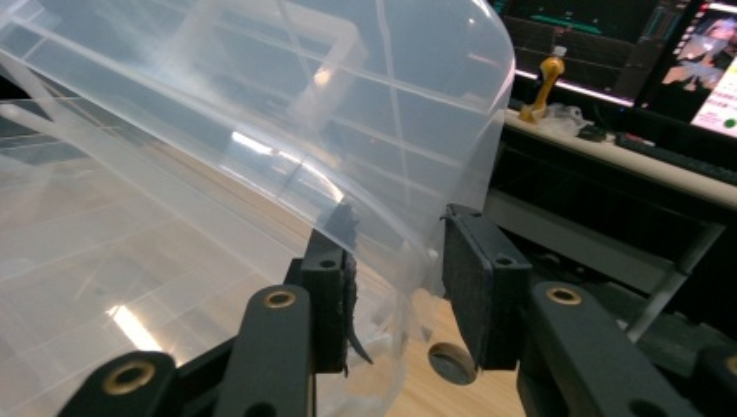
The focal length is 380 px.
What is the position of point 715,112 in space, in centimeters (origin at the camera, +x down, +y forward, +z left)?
(-29.9, 116.2, -107.5)

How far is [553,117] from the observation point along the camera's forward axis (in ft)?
3.64

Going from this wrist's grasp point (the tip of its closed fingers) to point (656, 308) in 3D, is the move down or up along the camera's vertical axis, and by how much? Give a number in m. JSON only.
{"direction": "down", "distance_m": 0.359}

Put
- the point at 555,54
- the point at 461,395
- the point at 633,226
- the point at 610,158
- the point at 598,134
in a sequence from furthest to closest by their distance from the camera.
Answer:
the point at 633,226, the point at 555,54, the point at 598,134, the point at 610,158, the point at 461,395

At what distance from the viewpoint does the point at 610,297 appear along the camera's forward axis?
5.677 ft

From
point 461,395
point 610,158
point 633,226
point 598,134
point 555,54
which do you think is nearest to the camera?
point 461,395

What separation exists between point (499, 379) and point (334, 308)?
0.34m

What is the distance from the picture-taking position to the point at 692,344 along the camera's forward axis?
5.212 ft

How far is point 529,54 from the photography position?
1.35m

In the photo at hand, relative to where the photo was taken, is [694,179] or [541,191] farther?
[541,191]

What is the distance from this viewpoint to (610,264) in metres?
1.43

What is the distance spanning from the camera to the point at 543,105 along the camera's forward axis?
1.12 meters

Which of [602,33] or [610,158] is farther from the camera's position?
[602,33]

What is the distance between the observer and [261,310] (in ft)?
0.22

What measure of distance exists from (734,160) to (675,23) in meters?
0.49

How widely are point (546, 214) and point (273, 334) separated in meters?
1.63

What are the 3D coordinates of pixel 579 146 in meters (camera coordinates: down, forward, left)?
(-0.159, 0.969, -0.546)

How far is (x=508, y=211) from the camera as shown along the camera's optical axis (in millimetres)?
1575

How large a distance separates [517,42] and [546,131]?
496 millimetres

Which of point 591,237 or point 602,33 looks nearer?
point 602,33

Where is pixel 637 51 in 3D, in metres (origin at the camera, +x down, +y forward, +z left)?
(-0.507, 1.208, -0.868)

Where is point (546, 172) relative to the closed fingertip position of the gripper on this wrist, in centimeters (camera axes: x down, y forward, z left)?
(-16.6, 156.8, -78.9)

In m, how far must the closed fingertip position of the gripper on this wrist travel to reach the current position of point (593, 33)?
1.48

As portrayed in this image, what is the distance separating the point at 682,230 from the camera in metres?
1.43

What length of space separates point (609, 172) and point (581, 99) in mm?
525

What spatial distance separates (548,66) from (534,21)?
35.5cm
